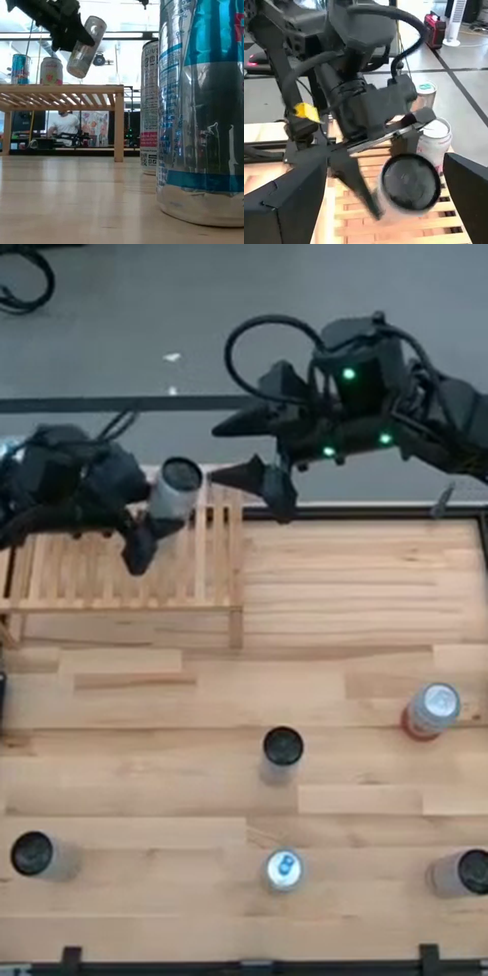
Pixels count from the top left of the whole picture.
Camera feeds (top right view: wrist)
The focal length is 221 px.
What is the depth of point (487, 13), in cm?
419.0
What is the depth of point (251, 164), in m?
0.656
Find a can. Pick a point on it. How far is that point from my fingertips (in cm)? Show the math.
Where the fingertips would meet: at (388, 160), depth ≈ 10.9 cm
Can: at (409, 179), depth ≈ 19.9 cm
Ahead = object depth - fingertip depth = 19.9 - 10.9 = 9.0 cm
Right of the fingertips ≈ 2.8 cm
Down from the fingertips ≈ 3.3 cm
Total distance = √(ahead² + right² + down²) = √(9.0² + 2.8² + 3.3²) = 10.0 cm
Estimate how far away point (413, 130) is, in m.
0.279
